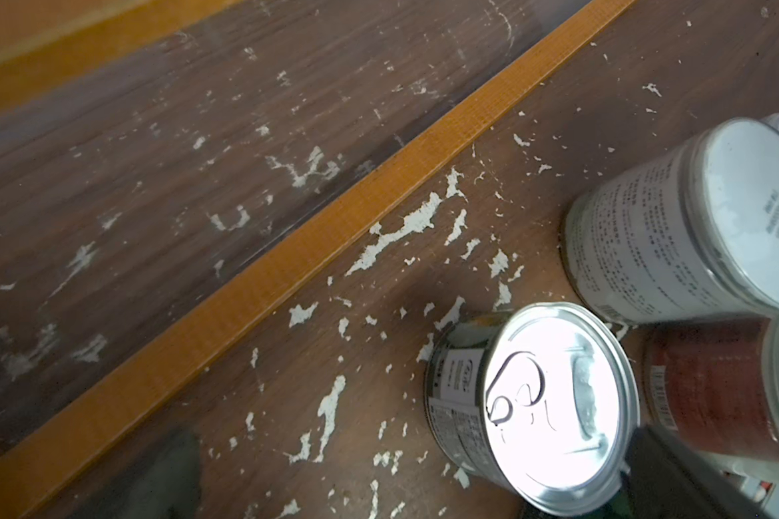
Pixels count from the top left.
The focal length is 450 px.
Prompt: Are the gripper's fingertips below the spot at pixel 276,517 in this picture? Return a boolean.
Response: False.

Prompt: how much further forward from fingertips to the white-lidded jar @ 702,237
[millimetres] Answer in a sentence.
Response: The white-lidded jar @ 702,237 lies ahead of the gripper tips, along the gripper axis, by 103 mm.

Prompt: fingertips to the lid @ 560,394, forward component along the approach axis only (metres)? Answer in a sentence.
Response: Along the gripper's pointing direction, the lid @ 560,394 lies ahead of the fingertips by 0.066 m.

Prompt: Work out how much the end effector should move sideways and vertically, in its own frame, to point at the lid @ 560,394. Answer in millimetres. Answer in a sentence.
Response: In gripper coordinates, pointing the fingers straight at the lid @ 560,394 calls for a shift of 62 mm to the right and 63 mm down.

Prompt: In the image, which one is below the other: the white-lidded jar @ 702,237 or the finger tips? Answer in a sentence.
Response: In the image, the finger tips are below the white-lidded jar @ 702,237.

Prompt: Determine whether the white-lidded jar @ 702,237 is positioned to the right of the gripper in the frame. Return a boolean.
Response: True

